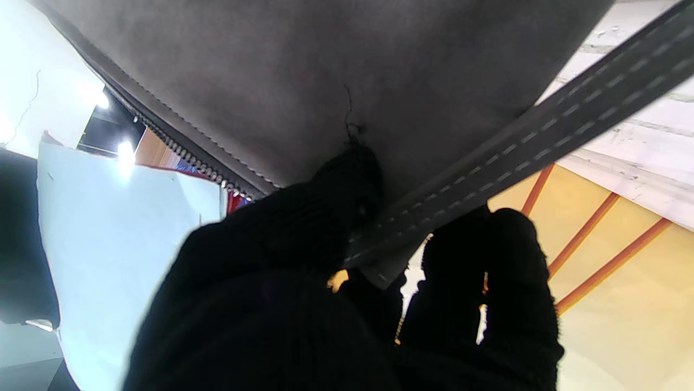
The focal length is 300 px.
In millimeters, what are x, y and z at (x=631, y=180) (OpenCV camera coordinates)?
(339, -21, 345)

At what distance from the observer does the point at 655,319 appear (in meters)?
0.349

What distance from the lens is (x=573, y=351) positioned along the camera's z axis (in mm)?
371

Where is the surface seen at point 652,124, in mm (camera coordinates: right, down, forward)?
(244, -58, 230)

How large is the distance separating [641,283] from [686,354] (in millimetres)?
83

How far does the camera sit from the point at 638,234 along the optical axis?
0.389 meters

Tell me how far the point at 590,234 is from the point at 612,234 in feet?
0.082

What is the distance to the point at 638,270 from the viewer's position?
372mm

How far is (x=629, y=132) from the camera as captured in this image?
26.1 centimetres

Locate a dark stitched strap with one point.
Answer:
(543, 135)

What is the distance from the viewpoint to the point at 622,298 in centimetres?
36.8

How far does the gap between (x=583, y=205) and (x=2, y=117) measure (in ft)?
5.312

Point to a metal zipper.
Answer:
[178,149]

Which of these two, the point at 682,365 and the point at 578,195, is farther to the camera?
the point at 578,195

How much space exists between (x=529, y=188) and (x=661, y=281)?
18.7cm

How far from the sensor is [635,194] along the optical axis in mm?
374

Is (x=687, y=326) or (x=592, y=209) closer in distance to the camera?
(x=687, y=326)

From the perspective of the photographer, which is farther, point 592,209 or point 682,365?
point 592,209

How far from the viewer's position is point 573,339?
374 millimetres
